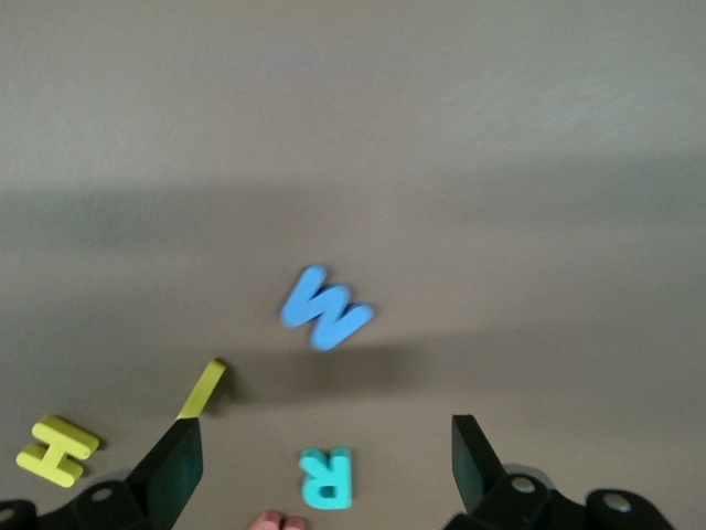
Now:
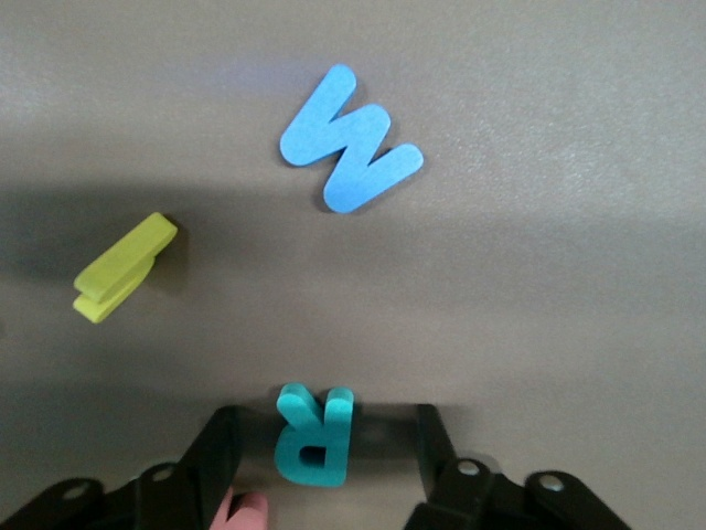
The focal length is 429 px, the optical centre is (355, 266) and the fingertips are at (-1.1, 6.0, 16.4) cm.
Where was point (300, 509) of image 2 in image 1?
[325, 524]
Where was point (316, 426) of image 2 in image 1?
[328, 474]
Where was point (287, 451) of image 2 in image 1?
[311, 490]
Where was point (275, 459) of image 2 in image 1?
[304, 496]
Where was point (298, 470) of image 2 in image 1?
[320, 501]
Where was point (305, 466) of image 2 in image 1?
[324, 498]
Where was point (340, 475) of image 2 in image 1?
[348, 501]
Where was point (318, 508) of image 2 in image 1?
[336, 521]
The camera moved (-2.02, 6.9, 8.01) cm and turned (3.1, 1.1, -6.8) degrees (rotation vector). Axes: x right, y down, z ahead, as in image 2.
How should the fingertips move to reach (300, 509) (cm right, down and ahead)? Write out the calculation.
Same point in image 1: (325, 524)
Lens distortion: small
Corrected for the turn = (325, 524) rotated by (-3.1, -1.1, 6.8) degrees = (283, 551)
Shift in y = 551 - 509 = 42 px
Pixels from centre = 551 - 266 = 285 px
Depth = (focal length × move down - pixels from centre × move ahead) / shift = (429 × 6.9 - 285 × 8.01) / 42 = (2960.1 - 2282.85) / 42 = 677.25 / 42 = 16.1 cm
Right of the camera = (x - centre x) × depth / focal length = (300 - 355) × 16.1 / 429 = -2.1 cm
Down from the camera = (y - centre y) × depth / focal length = (509 - 266) × 16.1 / 429 = 9.1 cm
From the fingertips = (right, down, depth) - fingertips = (-2.1, 9.1, 16.1) - (-1.1, 6.0, 16.4) = (-1.0, 3.1, -0.3) cm
Between the fingers? no
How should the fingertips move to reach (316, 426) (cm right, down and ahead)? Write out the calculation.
Same point in image 1: (328, 474)
Lens distortion: small
Corrected for the turn = (328, 474) rotated by (-3.1, -1.1, 6.8) degrees = (292, 499)
Shift in y = 499 - 426 = 73 px
Pixels from centre = 499 - 266 = 233 px
Depth = (focal length × move down - pixels from centre × move ahead) / shift = (429 × 6.9 - 233 × 8.01) / 73 = (2960.1 - 1866.33) / 73 = 1093.77 / 73 = 15.0 cm
Right of the camera = (x - centre x) × depth / focal length = (316 - 355) × 15.0 / 429 = -1.4 cm
Down from the camera = (y - centre y) × depth / focal length = (426 - 266) × 15.0 / 429 = 5.6 cm
From the fingertips = (right, down, depth) - fingertips = (-1.4, 5.6, 15.0) - (-1.1, 6.0, 16.4) = (-0.3, -0.4, -1.4) cm
Between the fingers? yes
